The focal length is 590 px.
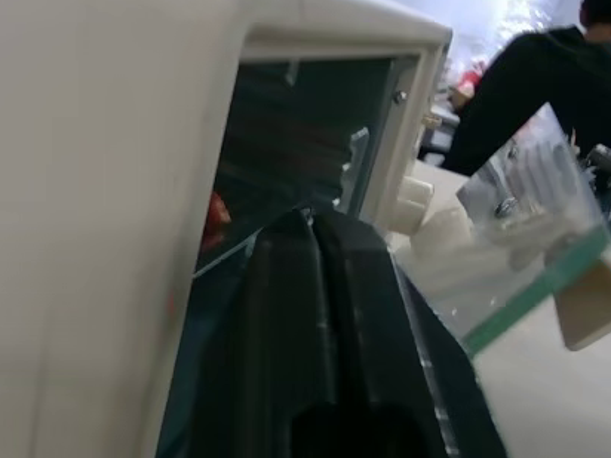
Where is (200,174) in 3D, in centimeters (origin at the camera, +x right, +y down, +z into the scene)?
(-1.5, -0.8, 8.4)

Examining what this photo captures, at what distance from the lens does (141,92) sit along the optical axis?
8.0 centimetres

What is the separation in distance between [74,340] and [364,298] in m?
0.051

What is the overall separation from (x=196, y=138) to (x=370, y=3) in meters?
0.083

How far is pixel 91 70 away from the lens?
0.080m

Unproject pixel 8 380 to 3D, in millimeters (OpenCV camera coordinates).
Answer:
(-51, 26, 98)

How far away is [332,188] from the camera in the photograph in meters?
0.305

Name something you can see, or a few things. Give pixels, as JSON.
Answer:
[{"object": "person", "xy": [579, 85]}]

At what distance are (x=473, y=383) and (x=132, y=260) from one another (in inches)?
1.98

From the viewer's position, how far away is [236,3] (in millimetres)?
78

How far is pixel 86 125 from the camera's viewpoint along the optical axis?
0.082 meters

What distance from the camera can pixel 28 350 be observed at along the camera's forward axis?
0.095 metres

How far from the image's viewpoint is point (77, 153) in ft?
0.275

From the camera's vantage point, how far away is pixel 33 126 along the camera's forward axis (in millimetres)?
84

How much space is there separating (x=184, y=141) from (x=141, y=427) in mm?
50
